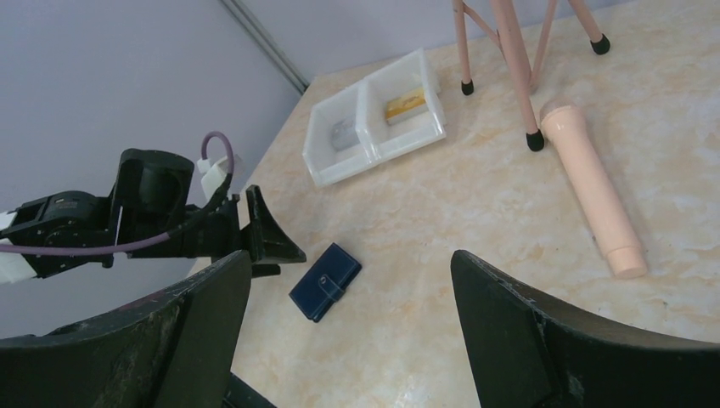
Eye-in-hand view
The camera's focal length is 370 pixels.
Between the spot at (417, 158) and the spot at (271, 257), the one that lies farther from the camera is the spot at (417, 158).
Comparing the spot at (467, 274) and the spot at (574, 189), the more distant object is the spot at (574, 189).
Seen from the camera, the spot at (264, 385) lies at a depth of 20.0 inches.
